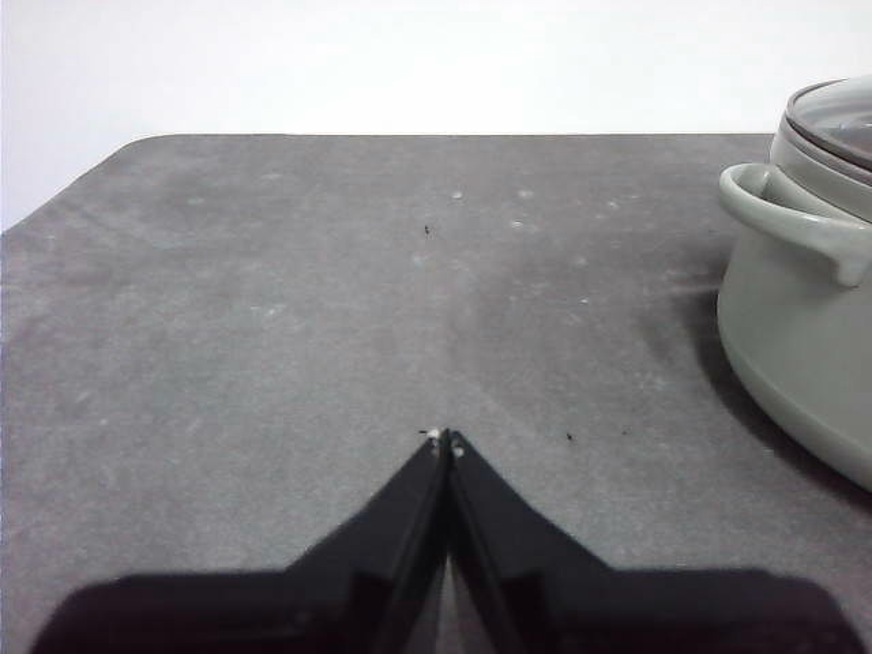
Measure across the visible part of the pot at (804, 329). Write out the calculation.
True size ≈ 16.5 cm
Edge pixels: (794, 96), (794, 438)
Apparent size = 438 - 96 = 342 px
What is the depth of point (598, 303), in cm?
41.5
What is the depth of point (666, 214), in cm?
54.1
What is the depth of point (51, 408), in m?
0.321
